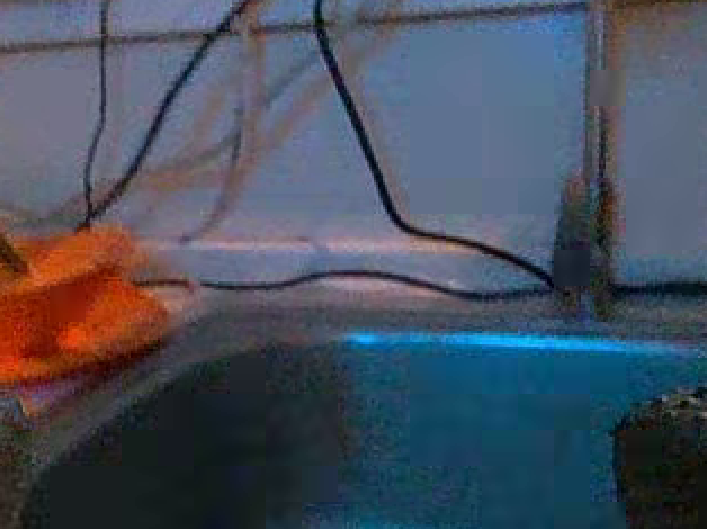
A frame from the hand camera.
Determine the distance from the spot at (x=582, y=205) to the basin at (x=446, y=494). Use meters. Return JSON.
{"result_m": 0.208}
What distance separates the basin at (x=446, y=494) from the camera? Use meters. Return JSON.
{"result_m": 0.608}
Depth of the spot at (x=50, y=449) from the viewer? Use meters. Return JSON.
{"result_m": 0.428}
